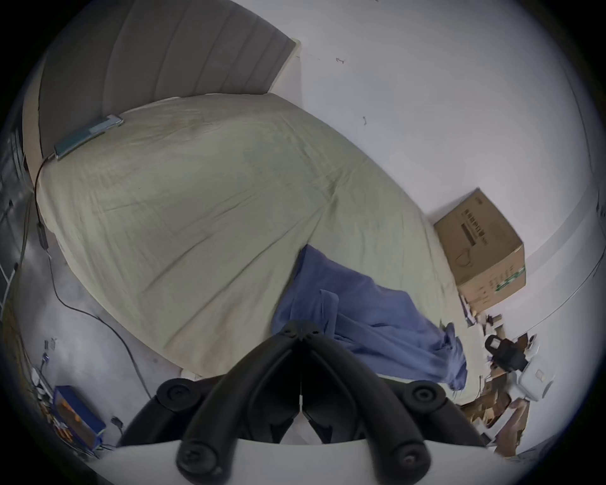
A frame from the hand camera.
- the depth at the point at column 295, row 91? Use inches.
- Roughly 32.9 in.
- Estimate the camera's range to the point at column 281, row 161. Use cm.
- Roughly 37.2 cm from the viewpoint.
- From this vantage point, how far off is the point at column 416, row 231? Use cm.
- I'd say 69.4 cm.
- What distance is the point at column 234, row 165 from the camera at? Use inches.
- Depth: 11.2 in.
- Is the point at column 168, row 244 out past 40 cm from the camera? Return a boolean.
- False
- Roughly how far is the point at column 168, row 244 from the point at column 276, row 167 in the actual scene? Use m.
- About 0.267 m.
